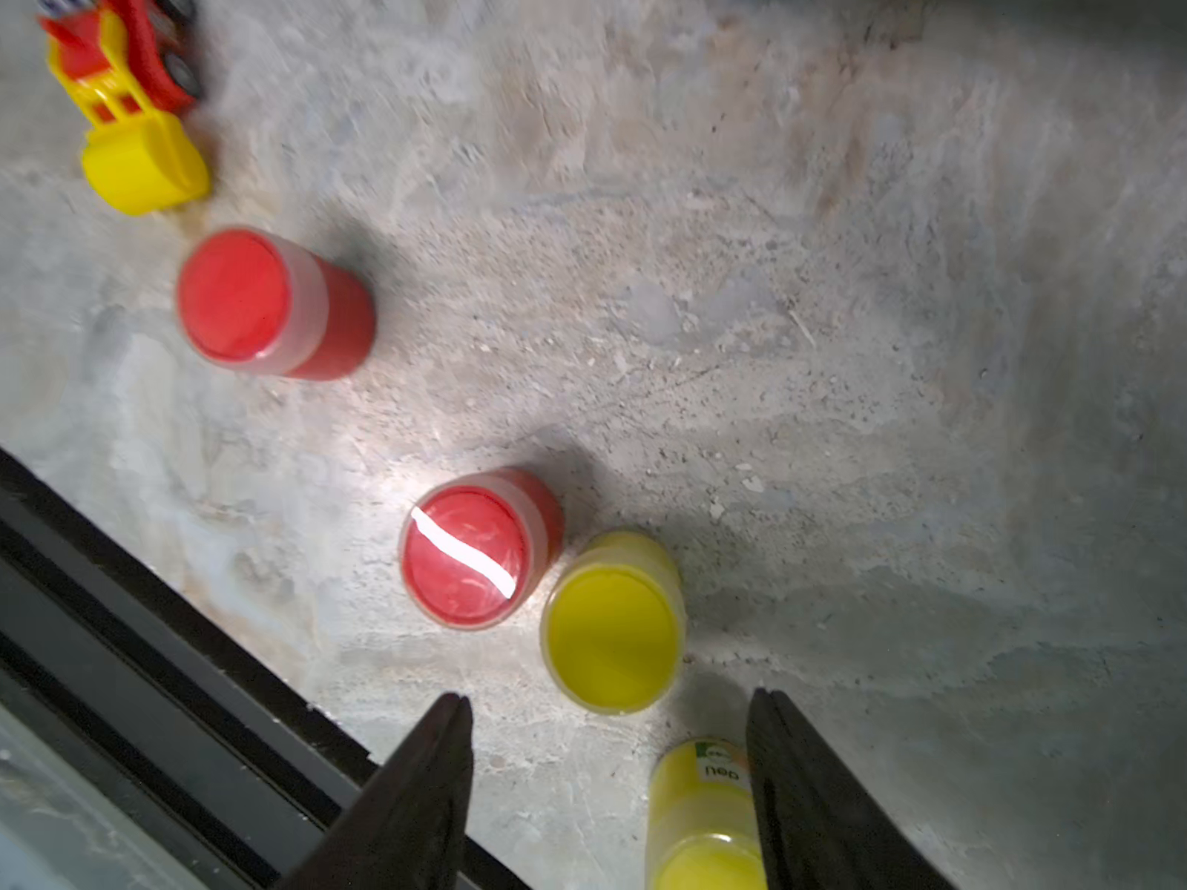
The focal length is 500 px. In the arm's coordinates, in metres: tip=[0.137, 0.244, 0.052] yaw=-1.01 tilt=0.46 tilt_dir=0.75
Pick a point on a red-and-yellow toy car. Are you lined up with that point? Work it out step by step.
Red-and-yellow toy car: pixel (118, 63)
Where the gripper would land: (606, 680)
Offset right in the image ≈ -0.134 m
Offset up in the image ≈ 0.143 m
Image right, in the arm's axes = (cos(yaw), sin(yaw)) = (cos(-1.01), sin(-1.01)) = (0.532, -0.847)
Image up, in the arm's axes = (-sin(yaw), cos(yaw)) = (0.847, 0.532)
Move = offset right × image right + offset up × image up = -0.134 × (0.532, -0.847) + 0.143 × (0.847, 0.532) = (0.050, 0.190) m
New position = tip + move = (0.137, 0.244) + (0.050, 0.190) = (0.187, 0.434) m
Distance to move = √(0.050² + 0.190²) = 0.196 m
Lined up (within 0.02 m)? 0.196 ≥ 0.02, so no
